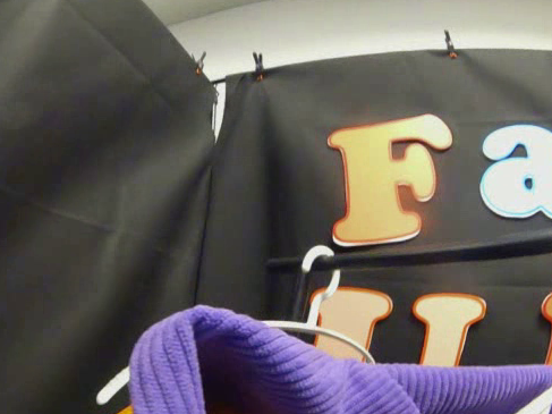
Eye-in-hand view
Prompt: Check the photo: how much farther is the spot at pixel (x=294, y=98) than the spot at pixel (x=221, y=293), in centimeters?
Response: 15.3

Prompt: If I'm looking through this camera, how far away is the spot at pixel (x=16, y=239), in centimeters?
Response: 40.7

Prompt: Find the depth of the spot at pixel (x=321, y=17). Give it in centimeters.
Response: 154.9

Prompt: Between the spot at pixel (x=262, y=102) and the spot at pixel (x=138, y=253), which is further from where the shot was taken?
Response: spot at pixel (x=262, y=102)

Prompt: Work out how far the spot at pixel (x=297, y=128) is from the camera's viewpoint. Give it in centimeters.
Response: 85.9

